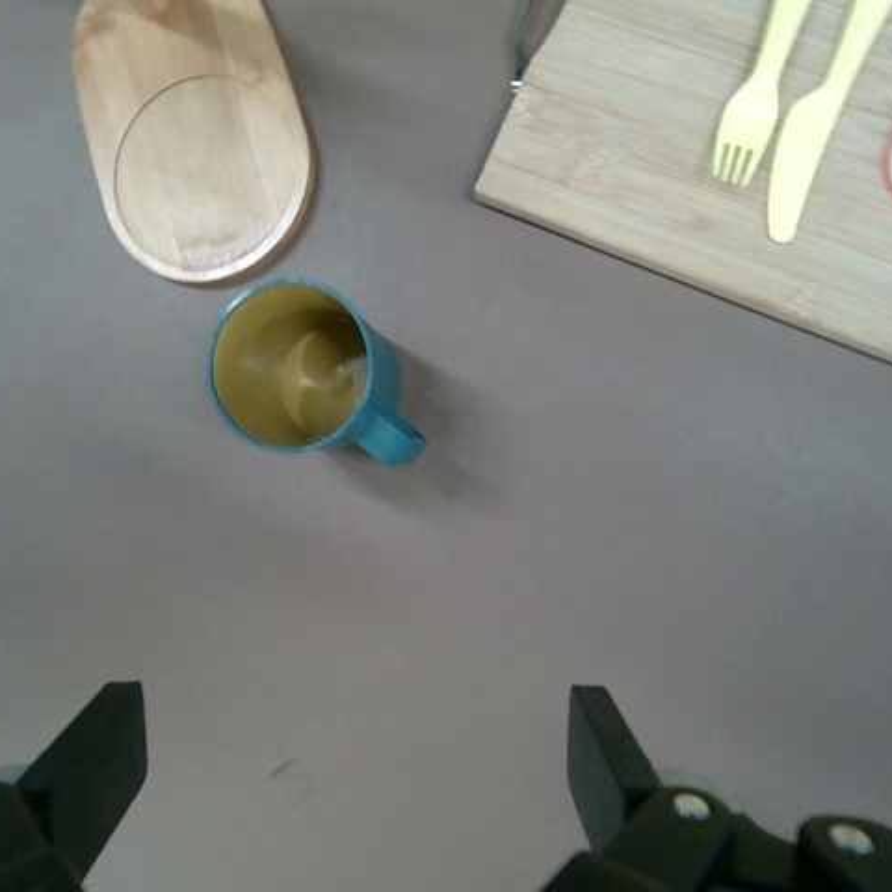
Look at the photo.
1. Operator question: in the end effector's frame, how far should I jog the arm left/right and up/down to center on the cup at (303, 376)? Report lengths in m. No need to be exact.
0.05 m to the left; 0.08 m up
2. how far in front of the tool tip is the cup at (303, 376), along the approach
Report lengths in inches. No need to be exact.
About 11 in
